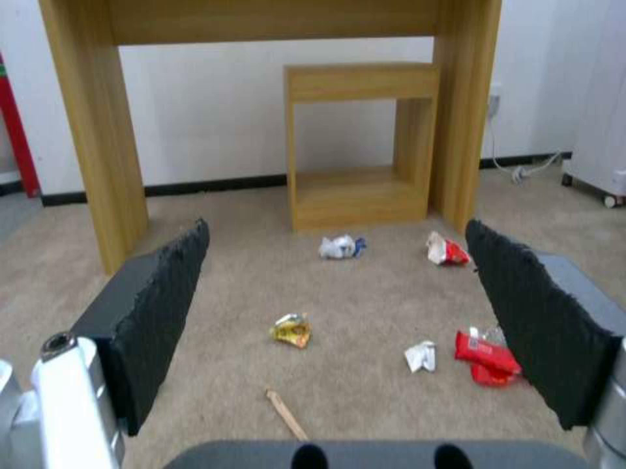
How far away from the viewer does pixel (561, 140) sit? About 186.8 centimeters
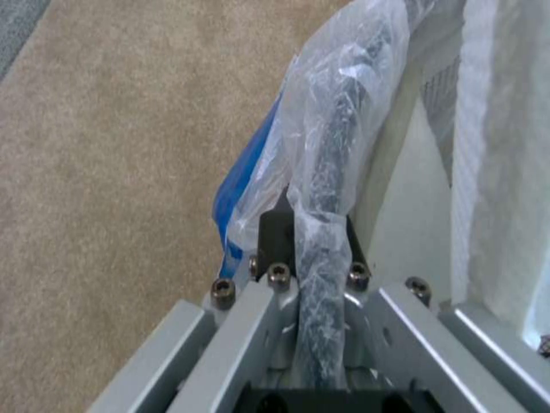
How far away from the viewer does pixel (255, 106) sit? About 45.4 centimeters
